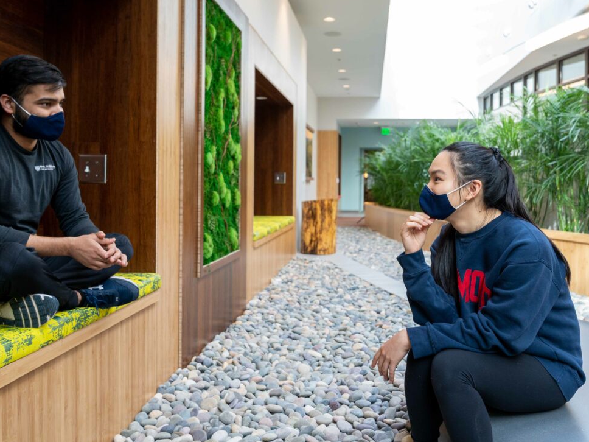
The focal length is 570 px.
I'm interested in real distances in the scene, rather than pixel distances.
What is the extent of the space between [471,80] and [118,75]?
14.6m

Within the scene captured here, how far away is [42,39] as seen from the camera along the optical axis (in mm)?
2675

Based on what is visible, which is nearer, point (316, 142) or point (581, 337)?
point (581, 337)

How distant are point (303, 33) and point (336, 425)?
7309mm

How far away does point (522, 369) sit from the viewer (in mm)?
1521

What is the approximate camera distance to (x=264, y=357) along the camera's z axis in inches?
126

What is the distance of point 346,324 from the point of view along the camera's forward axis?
386 centimetres

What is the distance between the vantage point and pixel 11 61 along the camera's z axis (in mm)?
1849

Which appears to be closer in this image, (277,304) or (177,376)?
(177,376)

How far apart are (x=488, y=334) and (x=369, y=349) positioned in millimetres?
1827

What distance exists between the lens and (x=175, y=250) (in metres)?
2.83

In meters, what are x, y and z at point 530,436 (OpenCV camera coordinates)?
(0.60, 0.54, 1.43)

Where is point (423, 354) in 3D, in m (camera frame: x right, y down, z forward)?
(0.35, 0.37, 1.56)

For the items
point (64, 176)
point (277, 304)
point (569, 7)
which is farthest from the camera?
point (569, 7)

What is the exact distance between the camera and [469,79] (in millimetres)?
15634

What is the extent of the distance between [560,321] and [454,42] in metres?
15.4

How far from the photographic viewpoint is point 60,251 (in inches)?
72.3

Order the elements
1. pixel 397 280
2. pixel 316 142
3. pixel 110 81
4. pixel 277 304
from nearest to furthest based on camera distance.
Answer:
pixel 110 81 → pixel 277 304 → pixel 397 280 → pixel 316 142

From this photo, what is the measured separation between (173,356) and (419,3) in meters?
15.0

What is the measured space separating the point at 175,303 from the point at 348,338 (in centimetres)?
118

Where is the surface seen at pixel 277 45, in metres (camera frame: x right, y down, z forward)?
(-0.18, -1.89, 6.16)

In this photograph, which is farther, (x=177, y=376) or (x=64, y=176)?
(x=177, y=376)

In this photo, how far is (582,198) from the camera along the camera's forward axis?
5390mm
